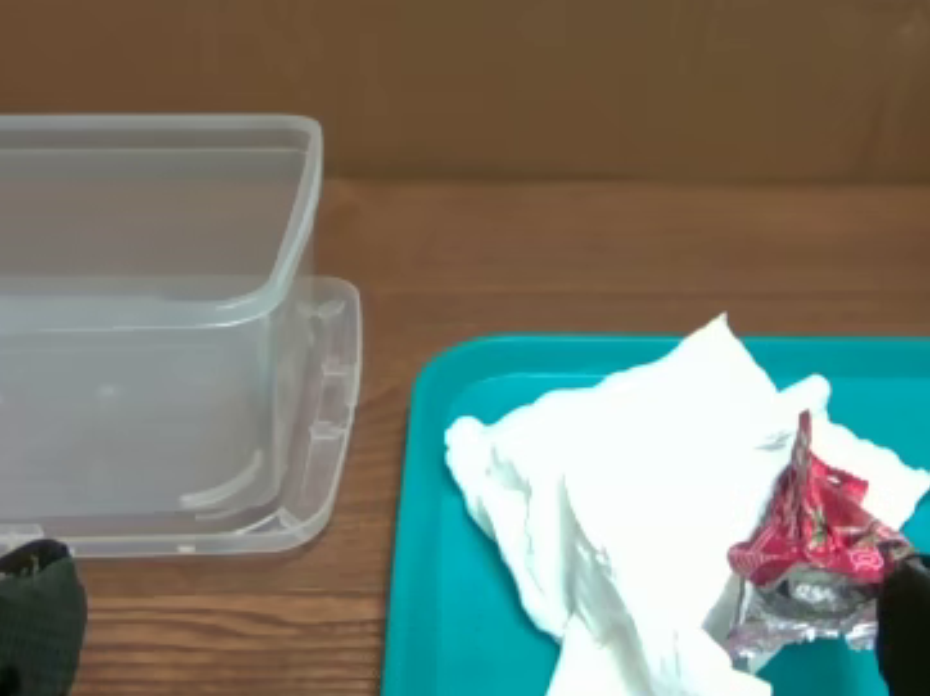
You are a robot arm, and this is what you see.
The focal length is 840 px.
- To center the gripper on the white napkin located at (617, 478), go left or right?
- Right.
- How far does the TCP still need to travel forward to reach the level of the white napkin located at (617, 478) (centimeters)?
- 18.0 cm.
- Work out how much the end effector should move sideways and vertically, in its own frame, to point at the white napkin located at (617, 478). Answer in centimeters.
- Right 4.9 cm, down 12.8 cm.
